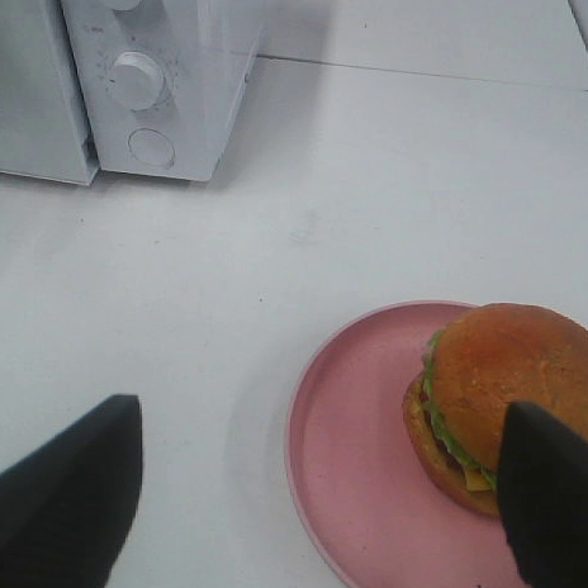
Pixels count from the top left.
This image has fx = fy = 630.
Question: Moving forward 6.9 cm along where it's aimed, does the hand stay short of the pink plate @ x=402, y=545?
(A) Yes
(B) No
Answer: A

Question: how much do i slide the jaws over and up or down so they're lined up on the pink plate @ x=402, y=545
(A) 4.3 cm left; 18.5 cm up
(B) 4.3 cm right; 18.5 cm down
(C) 4.3 cm left; 18.5 cm down
(D) 4.3 cm right; 18.5 cm up
Answer: B

Question: Estimate how far from the lens the round control @ x=138, y=76 is.
(A) 44.3 cm
(B) 64.6 cm
Answer: A

Question: From the fingertips, how far forward (along the gripper axis) is the burger @ x=503, y=352?
(A) 10.7 cm
(B) 32.0 cm
(C) 18.5 cm
(D) 6.2 cm
Answer: C

Question: Left or right: where is the round control @ x=138, y=76 relative to the jaws?
(A) right
(B) left
Answer: B

Question: Work out how far left or right the burger @ x=503, y=352 is from the claw.
(A) 9.3 cm left
(B) 9.3 cm right
Answer: B

